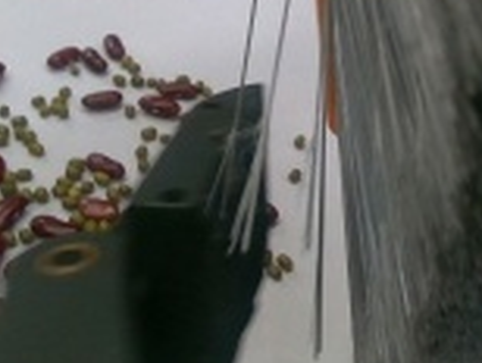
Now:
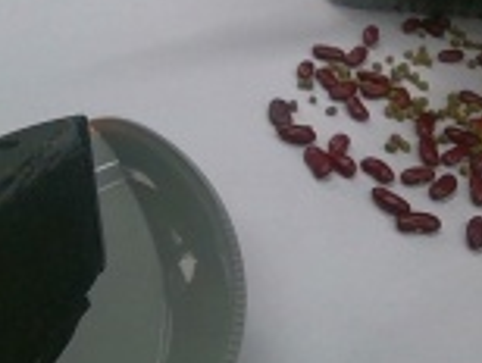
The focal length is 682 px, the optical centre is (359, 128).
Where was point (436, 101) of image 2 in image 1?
[46, 173]
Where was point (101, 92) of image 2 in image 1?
out of view
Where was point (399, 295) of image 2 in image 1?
out of view
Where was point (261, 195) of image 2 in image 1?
out of view
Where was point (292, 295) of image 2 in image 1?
out of view
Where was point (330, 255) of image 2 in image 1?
out of view
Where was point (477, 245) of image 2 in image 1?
out of view
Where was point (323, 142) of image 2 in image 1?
out of view
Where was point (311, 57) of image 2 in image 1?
out of view
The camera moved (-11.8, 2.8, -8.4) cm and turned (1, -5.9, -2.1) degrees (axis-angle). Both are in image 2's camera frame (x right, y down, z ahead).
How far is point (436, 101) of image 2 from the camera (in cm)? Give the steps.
Same point in image 1: (46, 173)
Lens distortion: small
Without the rotation = (46, 173) rotated by (-1, 5.9, 2.1) degrees = (126, 173)
Shift in x = 126 - 436 = -310 px
Pixels from centre = 126 - 359 = -233 px
Depth = (focal length × move right - pixels from centre × move ahead) / shift = (682 × (-11.8) - (-233) × (-8.4)) / (-310) = (-8047.6 - 1957.2) / (-310) = -10004.8 / (-310) = 32.3 cm
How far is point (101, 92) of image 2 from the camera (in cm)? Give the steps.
Same point in image 1: out of view, so can't triangulate
Depth ≈ 28.8 cm
